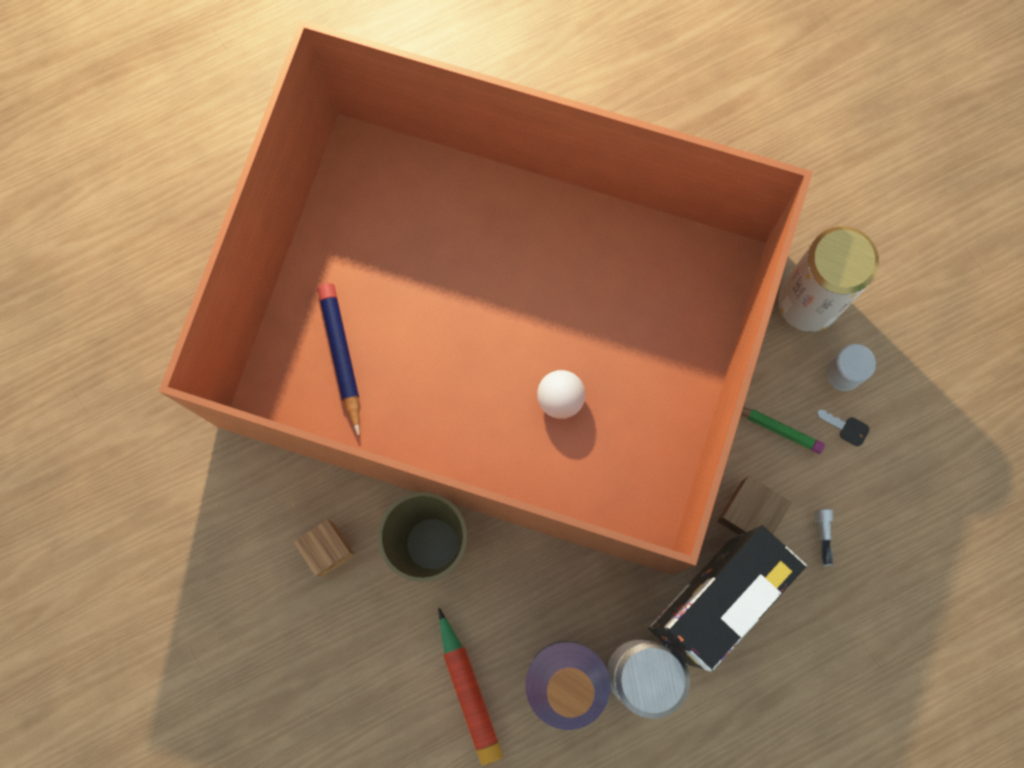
### How far does the marker at (x=339, y=350) lie from the point of view of this shot?
Options: 1.073 metres | 1.881 metres
1.073 metres

### Guess how far the ball at (x=561, y=394) is from the lens.
Options: 4.483 metres | 9.323 metres | 1.037 metres | 2.156 metres
1.037 metres

### Estimate depth: the spot at pixel (x=859, y=224).
Options: 0.508 metres | 0.748 metres | 1.101 metres
1.101 metres

